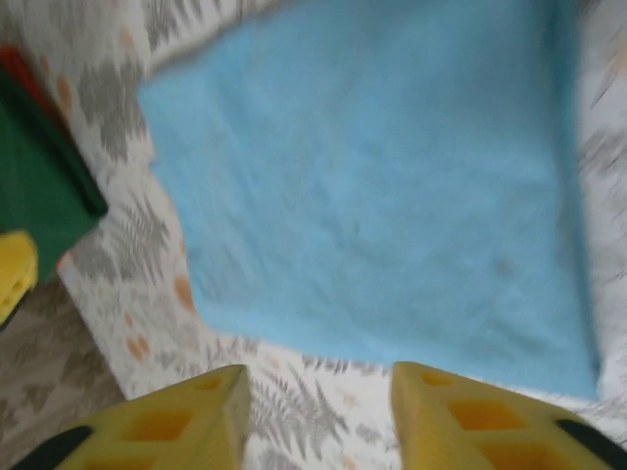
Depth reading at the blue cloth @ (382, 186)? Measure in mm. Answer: 184
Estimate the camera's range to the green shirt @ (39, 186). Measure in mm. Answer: 399
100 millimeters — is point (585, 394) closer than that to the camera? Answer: No
